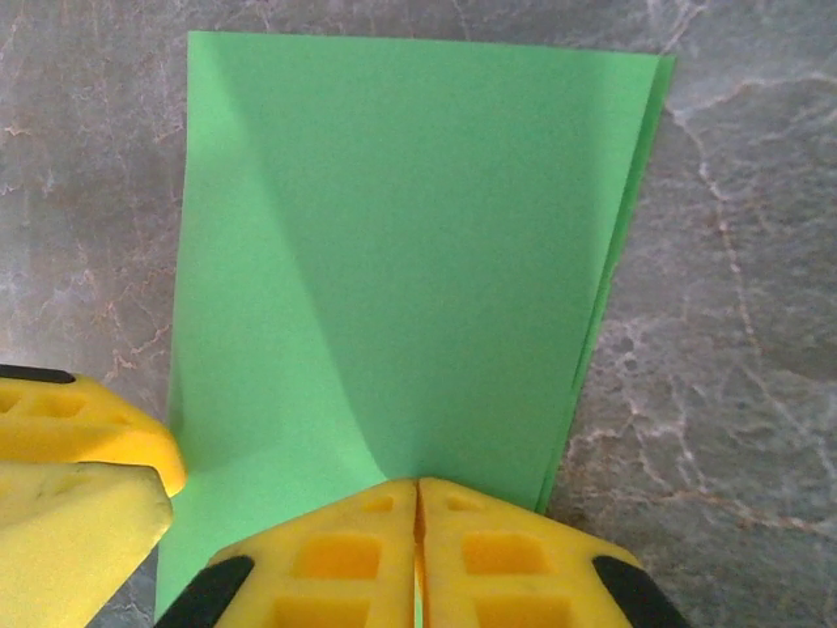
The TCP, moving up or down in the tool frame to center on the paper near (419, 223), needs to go 1.9in up.
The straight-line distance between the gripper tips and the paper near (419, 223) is 2.0in.
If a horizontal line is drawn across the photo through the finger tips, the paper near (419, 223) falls above it.
